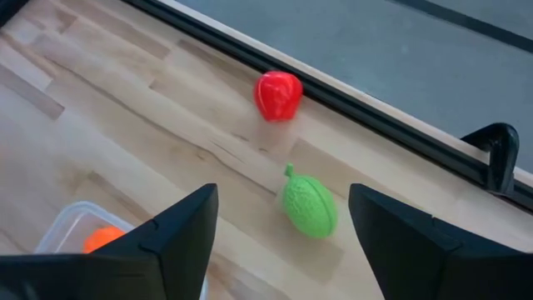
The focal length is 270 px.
the depth at the red fruit at pixel (276, 95)?
A: 24.7 inches
B: 12.2 inches
B

How far in front of the end effector tip, along its axis, is the green fruit at pixel (309, 207)?
A: 10.5 inches
B: 5.6 inches
C: 19.7 inches
B

Shift needed to aim at the green fruit at pixel (309, 207), excluding any forward motion?
A: 1.3 inches right, then 3.7 inches up
B: 1.3 inches right, then 3.7 inches down
C: 1.3 inches left, then 3.7 inches down
D: 1.3 inches left, then 3.7 inches up
B

What vertical jog, in the gripper's frame, puts the fingertips in line with the red fruit at pixel (276, 95) in inches?
0.2 inches up

